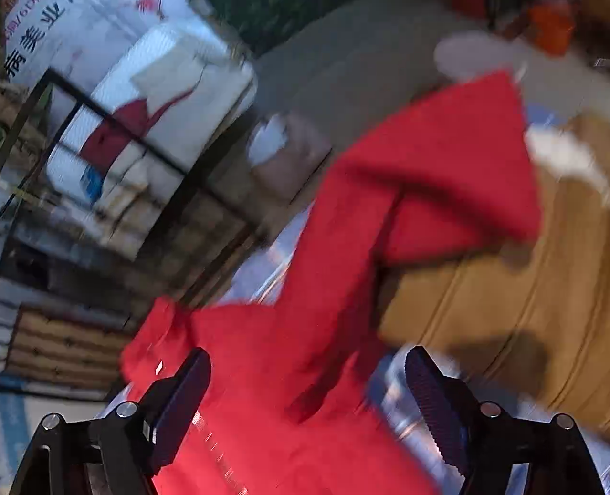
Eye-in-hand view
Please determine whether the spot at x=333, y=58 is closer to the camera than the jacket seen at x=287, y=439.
no
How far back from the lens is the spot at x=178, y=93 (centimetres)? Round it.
about 123 centimetres
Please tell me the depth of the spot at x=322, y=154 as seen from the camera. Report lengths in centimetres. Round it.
about 111 centimetres
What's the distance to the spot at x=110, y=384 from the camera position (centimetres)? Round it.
about 98 centimetres
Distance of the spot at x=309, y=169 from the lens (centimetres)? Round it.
about 110 centimetres
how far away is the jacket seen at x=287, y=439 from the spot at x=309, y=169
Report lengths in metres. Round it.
about 0.96 metres
